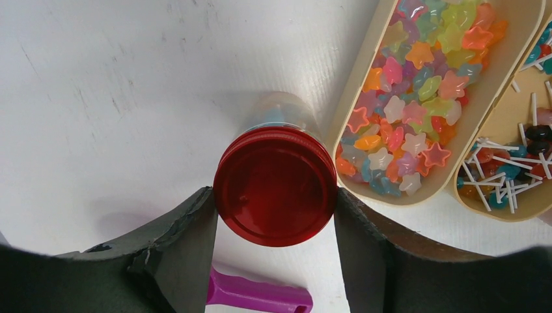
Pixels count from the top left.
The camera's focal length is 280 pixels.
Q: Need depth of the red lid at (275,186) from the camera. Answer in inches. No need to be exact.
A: 5
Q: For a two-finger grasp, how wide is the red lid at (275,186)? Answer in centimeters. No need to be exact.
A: 6
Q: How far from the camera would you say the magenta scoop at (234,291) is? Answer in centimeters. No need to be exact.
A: 27
